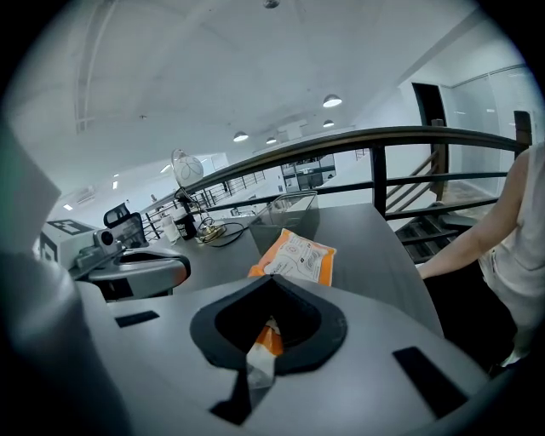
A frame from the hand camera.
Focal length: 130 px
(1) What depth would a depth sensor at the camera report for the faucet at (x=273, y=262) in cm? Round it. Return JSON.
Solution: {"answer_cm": null}
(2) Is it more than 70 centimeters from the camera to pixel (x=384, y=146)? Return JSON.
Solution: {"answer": false}
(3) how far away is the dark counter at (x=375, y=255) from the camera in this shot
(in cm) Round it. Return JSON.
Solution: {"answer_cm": 20}
